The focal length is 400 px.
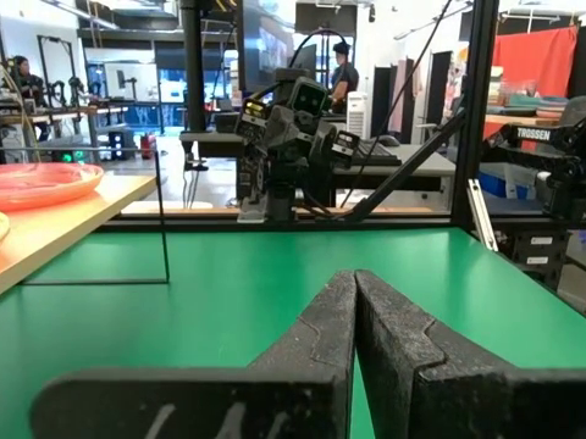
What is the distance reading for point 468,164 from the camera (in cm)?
72.9

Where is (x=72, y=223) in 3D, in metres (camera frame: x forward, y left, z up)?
(0.325, 0.175, -0.003)

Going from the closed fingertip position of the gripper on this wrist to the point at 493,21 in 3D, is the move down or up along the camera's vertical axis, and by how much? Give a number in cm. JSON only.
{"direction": "up", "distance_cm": 36.7}

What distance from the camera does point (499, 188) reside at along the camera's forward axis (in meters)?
2.38

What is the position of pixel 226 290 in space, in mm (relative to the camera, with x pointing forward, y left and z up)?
(523, 86, -94)

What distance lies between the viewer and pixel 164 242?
1.968ft

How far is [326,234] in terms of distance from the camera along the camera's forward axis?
0.73 meters

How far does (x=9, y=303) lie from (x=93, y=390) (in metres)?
0.58

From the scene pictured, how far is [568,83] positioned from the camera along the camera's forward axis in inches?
131.74

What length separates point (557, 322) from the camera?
17.12 inches

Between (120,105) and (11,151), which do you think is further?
(120,105)

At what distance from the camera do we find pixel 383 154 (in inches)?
42.78

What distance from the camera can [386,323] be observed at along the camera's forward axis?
71 mm

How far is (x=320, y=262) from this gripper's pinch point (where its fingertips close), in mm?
501

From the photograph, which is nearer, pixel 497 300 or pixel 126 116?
pixel 497 300

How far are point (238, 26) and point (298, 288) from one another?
70.7 cm

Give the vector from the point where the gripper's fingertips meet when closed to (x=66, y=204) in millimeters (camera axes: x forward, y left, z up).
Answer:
(273, 228, 34)

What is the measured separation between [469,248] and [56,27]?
18.190ft

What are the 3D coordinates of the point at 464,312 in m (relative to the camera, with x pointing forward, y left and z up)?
(0.458, -0.205, -0.112)

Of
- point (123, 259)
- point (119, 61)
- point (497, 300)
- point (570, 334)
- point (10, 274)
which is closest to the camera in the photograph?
point (10, 274)

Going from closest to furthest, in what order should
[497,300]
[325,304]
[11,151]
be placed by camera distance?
[325,304], [497,300], [11,151]

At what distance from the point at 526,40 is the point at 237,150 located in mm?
3426

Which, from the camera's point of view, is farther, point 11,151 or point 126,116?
point 126,116

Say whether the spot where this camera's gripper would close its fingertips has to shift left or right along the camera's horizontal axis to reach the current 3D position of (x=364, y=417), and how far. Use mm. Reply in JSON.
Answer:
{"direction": "right", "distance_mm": 40}

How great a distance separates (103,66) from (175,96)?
875 millimetres

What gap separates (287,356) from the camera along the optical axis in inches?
2.40

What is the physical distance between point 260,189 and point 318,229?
135 mm
